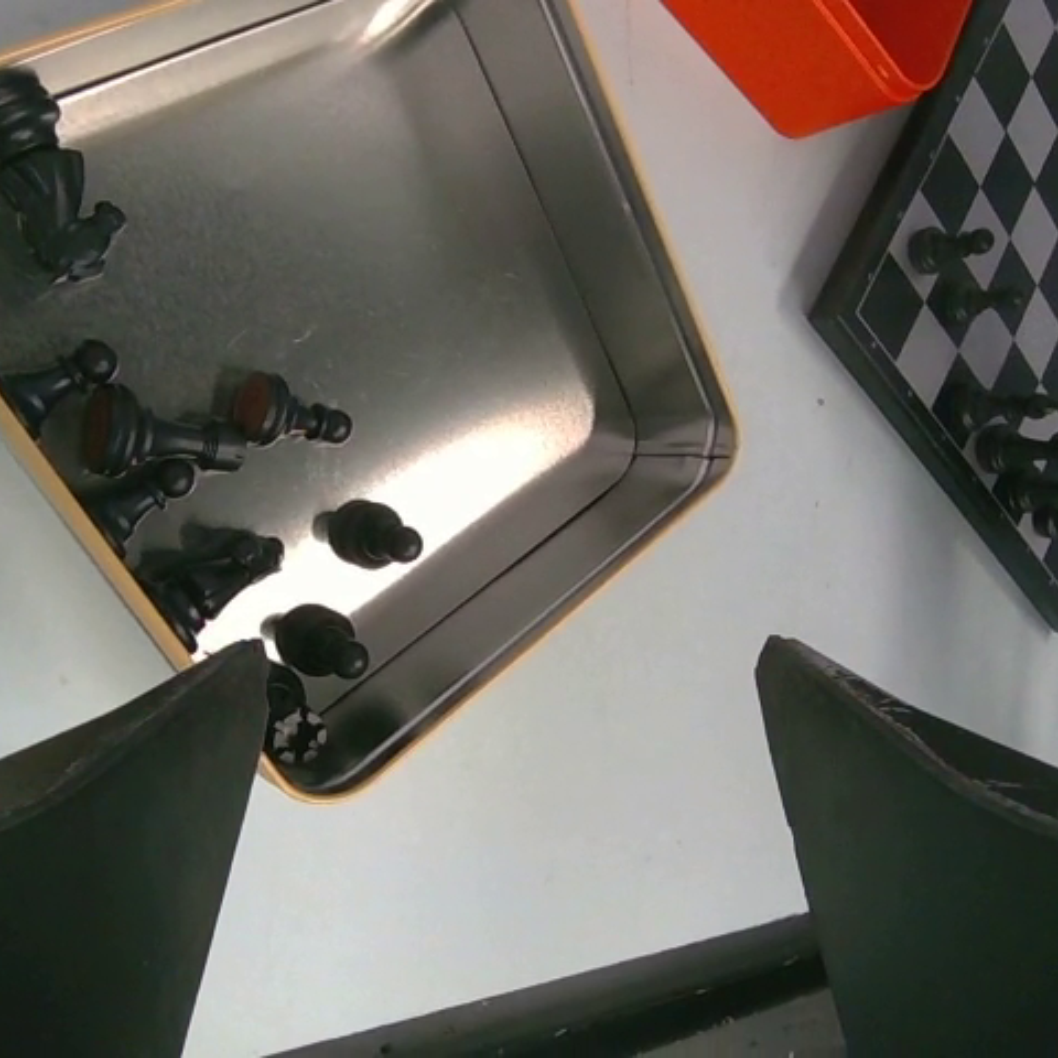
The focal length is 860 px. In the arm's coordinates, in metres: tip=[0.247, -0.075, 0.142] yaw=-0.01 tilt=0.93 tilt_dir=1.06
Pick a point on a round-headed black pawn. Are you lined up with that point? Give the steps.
Round-headed black pawn: at (369, 534)
Going straight down, the gripper lands at: (282, 561)
Gap right in the image ≈ 0.023 m
Gap up in the image ≈ 0.007 m
Image right, in the arm's axes = (cos(yaw), sin(yaw)) = (cos(-0.01), sin(-0.01)) = (1.000, -0.010)
Image up, in the arm's axes = (-sin(yaw), cos(yaw)) = (0.010, 1.000)
Move = gap right × image right + gap up × image up = 0.023 × (1.000, -0.010) + 0.007 × (0.010, 1.000) = (0.023, 0.007) m
Goal = tip + move = (0.247, -0.075) + (0.023, 0.007) = (0.270, -0.068) m
Length of the move = √(0.023² + 0.007²) = 0.024 m
Lined up (within 0.02 m)? 0.024 ≥ 0.02, so no
